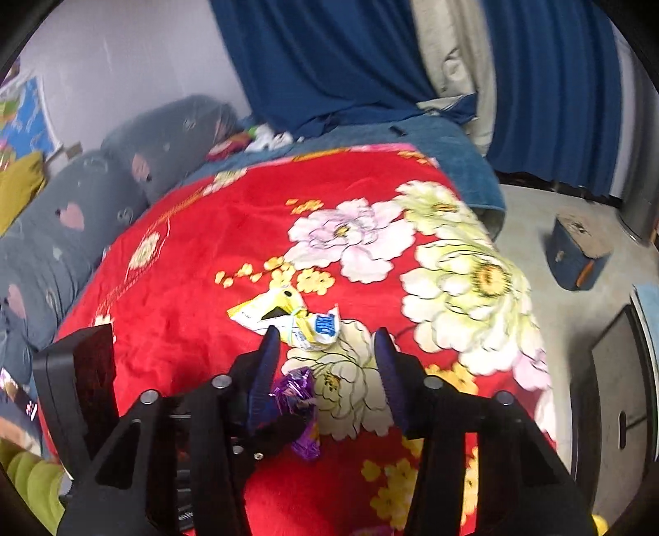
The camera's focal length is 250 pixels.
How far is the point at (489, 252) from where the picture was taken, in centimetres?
22.9
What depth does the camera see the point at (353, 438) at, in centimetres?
15.7
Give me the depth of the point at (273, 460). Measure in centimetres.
14.9
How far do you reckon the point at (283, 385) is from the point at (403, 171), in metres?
0.382
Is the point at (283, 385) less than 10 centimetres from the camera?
no
